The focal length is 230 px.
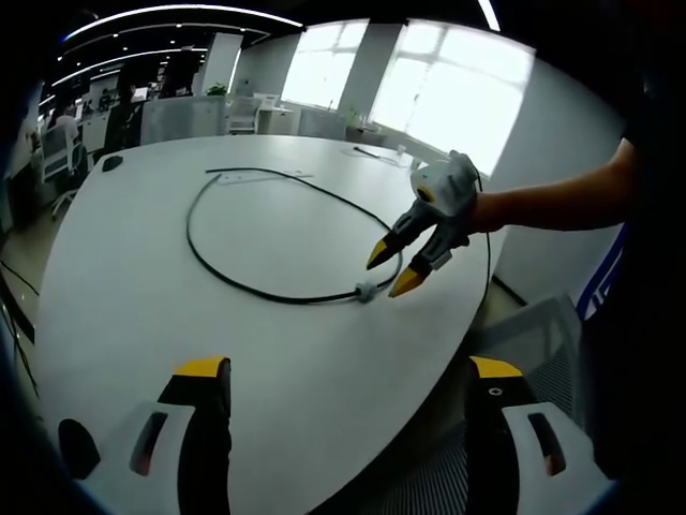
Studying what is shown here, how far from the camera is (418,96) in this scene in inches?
86.54

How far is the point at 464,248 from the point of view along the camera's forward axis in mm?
594

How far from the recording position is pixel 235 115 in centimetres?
252.9

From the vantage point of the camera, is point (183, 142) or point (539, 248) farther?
point (539, 248)

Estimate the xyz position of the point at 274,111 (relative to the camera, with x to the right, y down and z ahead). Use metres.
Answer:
(-1.119, -2.329, 2.863)

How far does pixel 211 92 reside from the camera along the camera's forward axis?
2437 mm

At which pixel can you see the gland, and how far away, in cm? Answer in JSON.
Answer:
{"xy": [366, 291], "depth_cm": 31.7}

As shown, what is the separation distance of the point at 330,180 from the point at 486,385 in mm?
686

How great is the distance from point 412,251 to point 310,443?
0.411 meters

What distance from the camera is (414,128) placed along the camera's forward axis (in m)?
2.415

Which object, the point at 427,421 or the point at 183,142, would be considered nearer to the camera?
the point at 427,421

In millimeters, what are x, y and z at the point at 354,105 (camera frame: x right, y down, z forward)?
(113, -2279, 2790)

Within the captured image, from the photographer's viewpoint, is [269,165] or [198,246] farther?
[269,165]

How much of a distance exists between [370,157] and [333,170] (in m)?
0.563

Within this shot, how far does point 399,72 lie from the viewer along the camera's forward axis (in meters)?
2.212

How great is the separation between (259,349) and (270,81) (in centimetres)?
589.7

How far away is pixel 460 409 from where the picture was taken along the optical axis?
212mm

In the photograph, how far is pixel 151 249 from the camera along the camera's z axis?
0.830 ft
